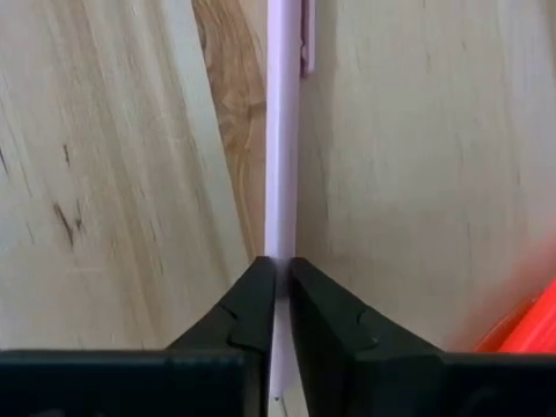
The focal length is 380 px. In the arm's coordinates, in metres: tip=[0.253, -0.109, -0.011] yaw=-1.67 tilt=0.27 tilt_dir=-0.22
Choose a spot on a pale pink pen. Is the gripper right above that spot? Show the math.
Pale pink pen: at (282, 68)
Going straight down, the gripper lands at: (285, 272)
Offset right in the image ≈ -0.002 m
Offset up in the image ≈ 0.059 m
Image right, in the arm's axes = (cos(yaw), sin(yaw)) = (cos(-1.67), sin(-1.67)) = (-0.099, -0.995)
Image up, in the arm's axes = (-sin(yaw), cos(yaw)) = (0.995, -0.099)
Move = offset right × image right + offset up × image up = -0.002 × (-0.099, -0.995) + 0.059 × (0.995, -0.099) = (0.059, -0.004) m
New position = tip + move = (0.253, -0.109) + (0.059, -0.004) = (0.312, -0.113) m
Distance to move = √(0.059² + (-0.004)²) = 0.059 m
Lined up (within 0.02 m)? 0.059 ≥ 0.02, so no
